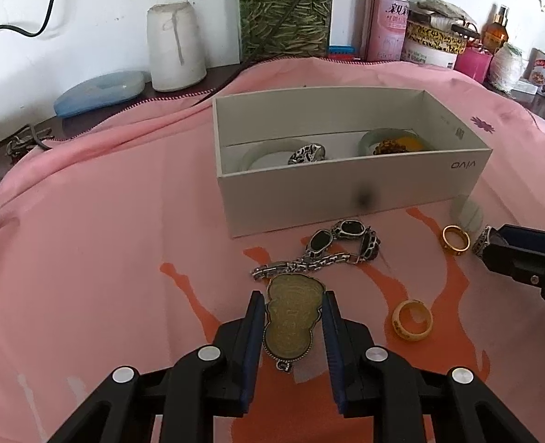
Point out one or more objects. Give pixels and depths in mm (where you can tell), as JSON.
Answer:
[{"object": "brass gourd-shaped pendant", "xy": [293, 321], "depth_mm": 122}, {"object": "white thread cone", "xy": [174, 47]}, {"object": "yellow ring", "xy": [412, 321]}, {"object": "blue case", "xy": [99, 87], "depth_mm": 315}, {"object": "white box", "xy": [353, 186], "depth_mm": 155}, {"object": "gold ring", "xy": [455, 238]}]

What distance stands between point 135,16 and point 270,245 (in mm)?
372

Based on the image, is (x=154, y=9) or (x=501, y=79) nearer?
(x=154, y=9)

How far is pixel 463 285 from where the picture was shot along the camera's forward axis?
139 mm

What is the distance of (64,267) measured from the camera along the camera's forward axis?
0.510 feet

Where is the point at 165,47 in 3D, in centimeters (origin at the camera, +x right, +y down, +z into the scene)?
(-13.1, -20.8, 27.9)

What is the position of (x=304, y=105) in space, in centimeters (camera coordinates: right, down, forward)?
(2.4, -9.1, 21.0)

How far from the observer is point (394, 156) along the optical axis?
5.61 inches

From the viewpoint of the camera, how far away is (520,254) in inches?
4.40

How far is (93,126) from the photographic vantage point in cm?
29.3

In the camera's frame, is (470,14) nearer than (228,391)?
No

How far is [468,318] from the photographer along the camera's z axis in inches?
4.93

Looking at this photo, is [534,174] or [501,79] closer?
[534,174]

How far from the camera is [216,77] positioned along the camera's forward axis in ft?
1.14

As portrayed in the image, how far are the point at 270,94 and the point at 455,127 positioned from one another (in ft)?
0.49

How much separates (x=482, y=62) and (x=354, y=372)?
0.55m

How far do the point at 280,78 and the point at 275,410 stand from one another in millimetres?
307

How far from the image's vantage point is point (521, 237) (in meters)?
0.13
